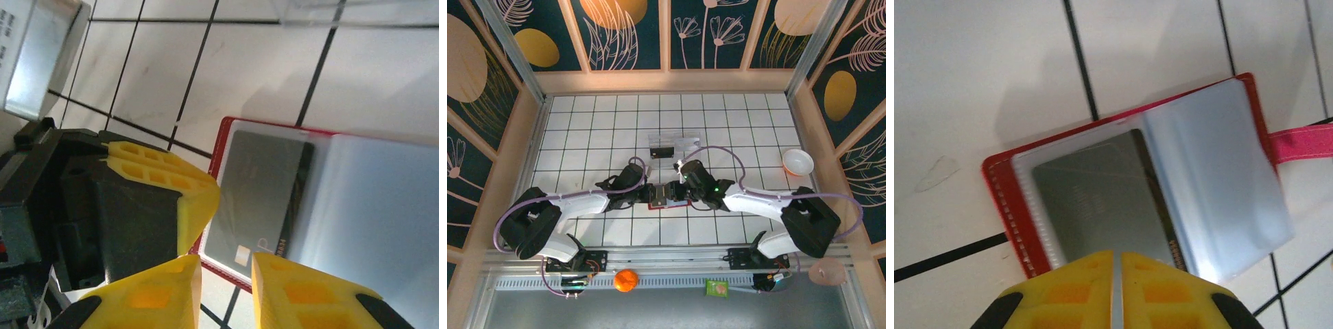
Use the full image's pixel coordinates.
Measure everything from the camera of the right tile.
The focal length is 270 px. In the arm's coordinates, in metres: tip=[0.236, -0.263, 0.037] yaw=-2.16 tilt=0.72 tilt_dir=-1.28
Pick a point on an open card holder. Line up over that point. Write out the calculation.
Open card holder: pixel (1004, 199)
Spot straight below the gripper: (1091, 251)
Gap right in the image ≈ -0.034 m
Gap up in the image ≈ 0.022 m
Image right, in the arm's axes = (cos(yaw), sin(yaw)) = (cos(-2.16), sin(-2.16)) = (-0.556, -0.831)
Image up, in the arm's axes = (-sin(yaw), cos(yaw)) = (0.831, -0.556)
Move = gap right * image right + gap up * image up = -0.034 * (-0.556, -0.831) + 0.022 * (0.831, -0.556) = (0.037, 0.016) m
Goal = tip + move = (0.236, -0.263) + (0.037, 0.016) = (0.273, -0.247) m
Length of the move = sqrt(0.037^2 + 0.016^2) = 0.040 m
Lined up before moving (within 0.02 m)? 0.040 >= 0.02, so no
